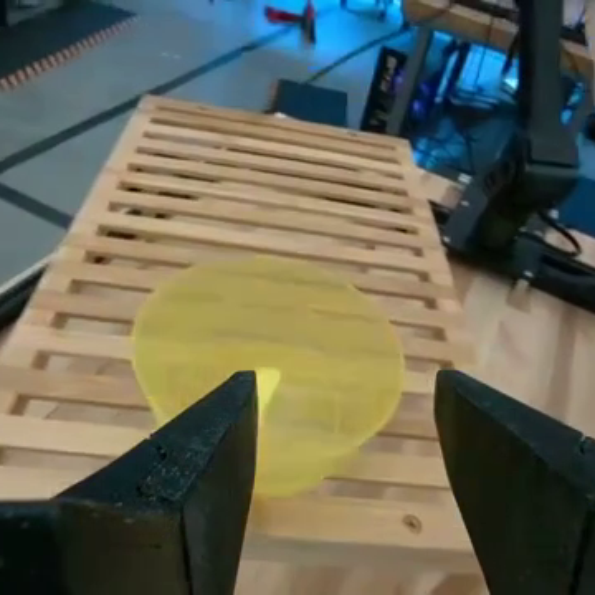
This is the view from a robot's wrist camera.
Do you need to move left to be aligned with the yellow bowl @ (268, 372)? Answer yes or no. yes
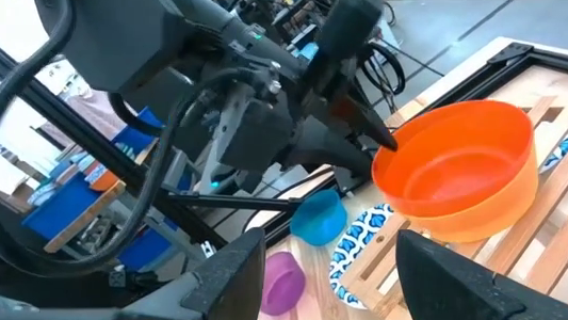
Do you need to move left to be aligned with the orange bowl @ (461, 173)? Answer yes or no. no
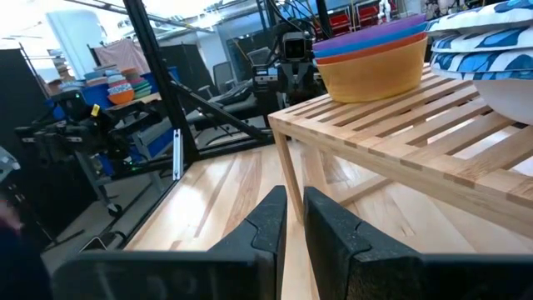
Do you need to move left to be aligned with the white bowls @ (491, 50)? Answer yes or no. no
